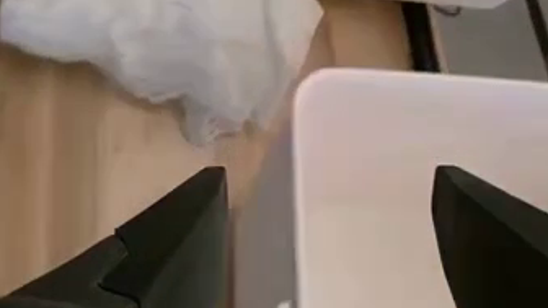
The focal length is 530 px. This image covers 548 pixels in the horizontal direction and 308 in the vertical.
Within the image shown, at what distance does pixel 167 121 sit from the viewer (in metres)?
0.445

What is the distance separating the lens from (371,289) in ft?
1.449

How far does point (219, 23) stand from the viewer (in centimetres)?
39.1

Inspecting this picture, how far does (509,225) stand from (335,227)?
14.58 inches

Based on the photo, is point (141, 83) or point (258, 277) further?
point (141, 83)

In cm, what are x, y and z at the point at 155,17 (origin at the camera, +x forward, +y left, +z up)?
(37.7, 8.6, 9.9)

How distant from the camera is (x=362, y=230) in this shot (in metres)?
0.452

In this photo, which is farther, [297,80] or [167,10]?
[297,80]

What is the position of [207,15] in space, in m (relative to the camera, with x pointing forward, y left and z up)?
(0.386, 0.049, 0.103)

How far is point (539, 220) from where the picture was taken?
80 millimetres

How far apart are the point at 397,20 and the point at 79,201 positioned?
1.215 ft

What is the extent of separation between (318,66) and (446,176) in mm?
422

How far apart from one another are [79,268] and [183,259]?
0.048 ft

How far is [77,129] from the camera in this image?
41.6 centimetres

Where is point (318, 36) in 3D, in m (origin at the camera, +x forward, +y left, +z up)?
(0.522, -0.045, 0.117)

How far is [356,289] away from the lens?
1.435ft

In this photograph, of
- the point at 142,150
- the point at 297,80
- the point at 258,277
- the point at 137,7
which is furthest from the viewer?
the point at 297,80

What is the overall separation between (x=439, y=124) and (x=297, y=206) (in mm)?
134

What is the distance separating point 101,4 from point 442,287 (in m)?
0.355

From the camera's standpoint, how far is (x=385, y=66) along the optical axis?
1.786 feet

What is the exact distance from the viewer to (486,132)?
341mm

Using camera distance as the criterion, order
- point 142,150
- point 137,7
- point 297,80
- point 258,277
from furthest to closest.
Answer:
point 297,80 → point 142,150 → point 137,7 → point 258,277
